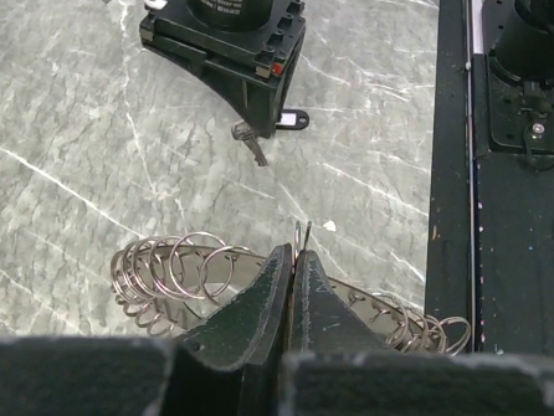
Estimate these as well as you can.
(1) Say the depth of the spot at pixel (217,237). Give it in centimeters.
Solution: ~36 cm
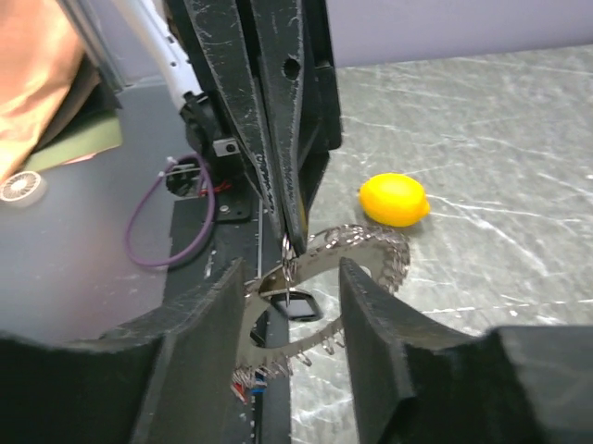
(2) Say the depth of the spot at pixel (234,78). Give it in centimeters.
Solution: ~16 cm
